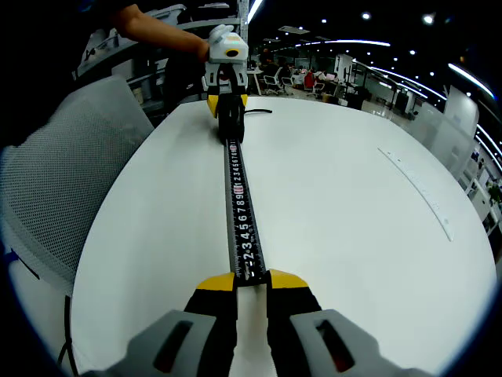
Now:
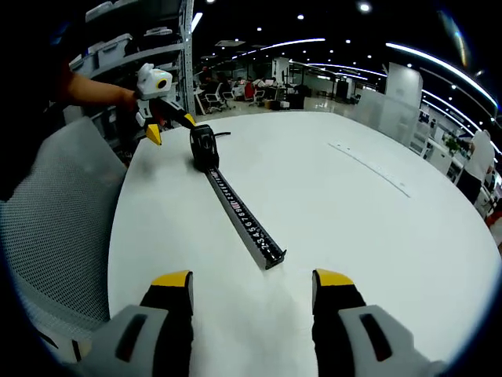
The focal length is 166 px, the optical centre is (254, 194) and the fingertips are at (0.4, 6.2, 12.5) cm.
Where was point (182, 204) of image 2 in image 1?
[186, 173]
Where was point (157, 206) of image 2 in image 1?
[162, 171]
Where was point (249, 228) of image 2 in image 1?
[241, 225]
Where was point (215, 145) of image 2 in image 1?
[242, 115]
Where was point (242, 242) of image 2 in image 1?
[227, 235]
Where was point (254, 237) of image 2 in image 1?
[241, 238]
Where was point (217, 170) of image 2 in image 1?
[239, 144]
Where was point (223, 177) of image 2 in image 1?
[241, 152]
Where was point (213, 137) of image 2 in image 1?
[241, 107]
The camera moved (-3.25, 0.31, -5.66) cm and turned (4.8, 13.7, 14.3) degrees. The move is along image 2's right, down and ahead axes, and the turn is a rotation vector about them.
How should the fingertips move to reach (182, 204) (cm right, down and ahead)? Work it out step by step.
Same point in image 1: (186, 173)
Lens distortion: small
Corrected for the turn = (186, 173) rotated by (-4.8, -13.7, -14.3) degrees = (132, 210)
Disparity in x = 132 - 182 = -50 px
Pixels from centre = 132 - 254 = -122 px
Depth = (focal length × move right - pixels from centre × move ahead) / disparity = (166 × (-3.25) - (-122) × (-5.66)) / (-50) = (-539.5 - 690.52) / (-50) = -1230.02 / (-50) = 24.6 cm
Right of the camera ≈ -11.5 cm
Down from the camera ≈ 1.7 cm
From the fingertips = (right, down, depth) - fingertips = (-11.5, 1.7, 24.6) - (0.4, 6.2, 12.5) = (-11.9, -4.5, 12.1) cm
Between the fingers? no
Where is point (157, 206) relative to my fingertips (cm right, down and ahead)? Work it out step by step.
Same point in image 1: (162, 171)
Lens distortion: large, but it has little effect on this depth
Corrected for the turn = (162, 171) rotated by (-4.8, -13.7, -14.3) degrees = (100, 215)
Disparity in x = 100 - 157 = -57 px
Pixels from centre = 100 - 254 = -154 px
Depth = (focal length × move right - pixels from centre × move ahead) / disparity = (166 × (-3.25) - (-154) × (-5.66)) / (-57) = (-539.5 - 871.64) / (-57) = -1411.14 / (-57) = 24.8 cm
Right of the camera ≈ -16.7 cm
Down from the camera ≈ 2.2 cm
From the fingertips = (right, down, depth) - fingertips = (-16.7, 2.2, 24.8) - (0.4, 6.2, 12.5) = (-17.1, -4.0, 12.3) cm
Between the fingers? no
